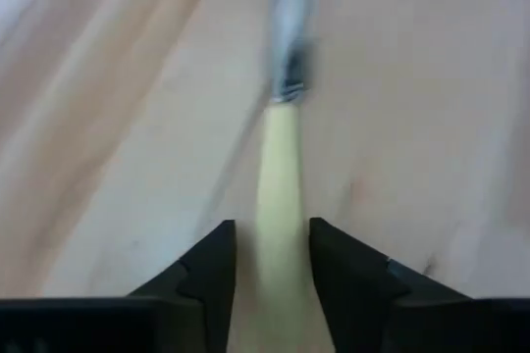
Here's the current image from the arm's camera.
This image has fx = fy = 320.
Q1. How far vertically does the knife located at x=282, y=186 sit from the gripper's forward line, in the gripper's own frame? Report lengths in cm.
A1. Up by 2.0cm

